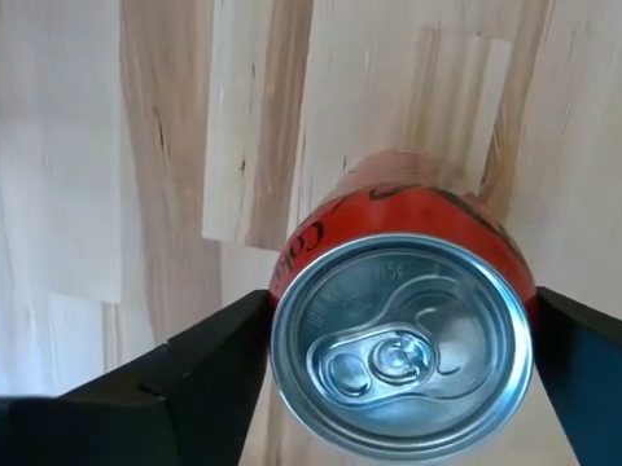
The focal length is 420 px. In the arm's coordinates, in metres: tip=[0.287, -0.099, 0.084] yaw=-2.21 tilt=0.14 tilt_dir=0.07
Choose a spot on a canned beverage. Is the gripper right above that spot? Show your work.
Canned beverage: at (403, 284)
Spot straight below the gripper: (400, 310)
Gap right in the picture ~ 0.000 m
Gap up in the picture ~ 0.015 m
Picture right, in the arm's axes = (cos(yaw), sin(yaw)) = (cos(-2.21), sin(-2.21)) = (-0.597, -0.803)
Picture up, in the arm's axes = (-sin(yaw), cos(yaw)) = (0.803, -0.597)
Move = gap right * picture right + gap up * picture up = 0.000 * (-0.597, -0.803) + 0.015 * (0.803, -0.597) = (0.012, -0.009) m
Target = tip + move = (0.287, -0.099) + (0.012, -0.009) = (0.299, -0.108) m
Length of the move = sqrt(0.012**2 + (-0.009)**2) = 0.015 m
Lined up (within 0.02 m)? 0.015 < 0.02, so yes
